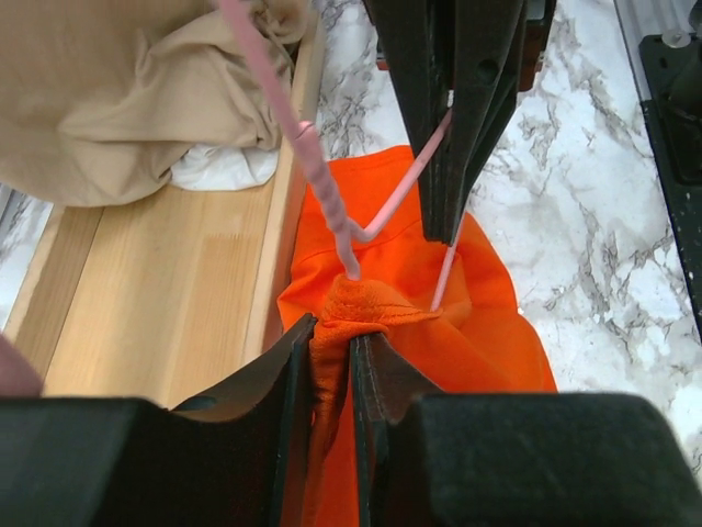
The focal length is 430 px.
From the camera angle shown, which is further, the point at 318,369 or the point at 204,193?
the point at 204,193

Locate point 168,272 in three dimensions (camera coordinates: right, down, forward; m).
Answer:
(-0.189, 0.004, 0.434)

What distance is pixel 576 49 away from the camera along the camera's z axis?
504 millimetres

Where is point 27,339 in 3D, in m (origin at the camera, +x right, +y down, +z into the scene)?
(-0.293, 0.063, 0.381)

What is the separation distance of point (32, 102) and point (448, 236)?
41.9 centimetres

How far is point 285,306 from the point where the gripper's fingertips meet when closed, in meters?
0.223

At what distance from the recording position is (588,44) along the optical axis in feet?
1.661

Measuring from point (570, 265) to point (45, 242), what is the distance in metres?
0.500

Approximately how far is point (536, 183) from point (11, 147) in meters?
0.486

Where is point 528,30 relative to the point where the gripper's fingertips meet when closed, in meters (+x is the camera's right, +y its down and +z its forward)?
(0.074, -0.111, 0.015)

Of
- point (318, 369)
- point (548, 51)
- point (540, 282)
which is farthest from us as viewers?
point (548, 51)

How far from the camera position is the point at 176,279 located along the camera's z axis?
1.411 feet

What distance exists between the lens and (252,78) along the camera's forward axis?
441 millimetres

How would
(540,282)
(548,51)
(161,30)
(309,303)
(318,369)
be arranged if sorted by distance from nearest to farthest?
(318,369), (309,303), (540,282), (161,30), (548,51)

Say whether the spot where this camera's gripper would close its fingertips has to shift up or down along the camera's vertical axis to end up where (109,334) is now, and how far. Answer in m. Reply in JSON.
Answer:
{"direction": "down", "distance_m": 0.044}

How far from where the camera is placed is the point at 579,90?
481 millimetres

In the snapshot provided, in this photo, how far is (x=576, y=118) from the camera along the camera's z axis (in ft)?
1.534

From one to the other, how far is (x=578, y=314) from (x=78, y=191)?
0.483 meters

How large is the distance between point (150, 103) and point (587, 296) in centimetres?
47.3

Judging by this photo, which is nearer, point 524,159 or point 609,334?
point 609,334

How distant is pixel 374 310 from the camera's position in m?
0.133

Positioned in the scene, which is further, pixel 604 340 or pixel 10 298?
pixel 10 298

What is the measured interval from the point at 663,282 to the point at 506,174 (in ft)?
0.582

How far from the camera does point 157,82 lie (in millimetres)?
454

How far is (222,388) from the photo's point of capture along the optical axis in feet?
0.274

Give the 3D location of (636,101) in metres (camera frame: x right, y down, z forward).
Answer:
(0.311, -0.185, 0.469)

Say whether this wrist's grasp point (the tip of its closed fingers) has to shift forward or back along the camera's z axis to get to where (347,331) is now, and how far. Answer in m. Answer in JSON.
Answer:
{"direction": "back", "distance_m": 0.026}
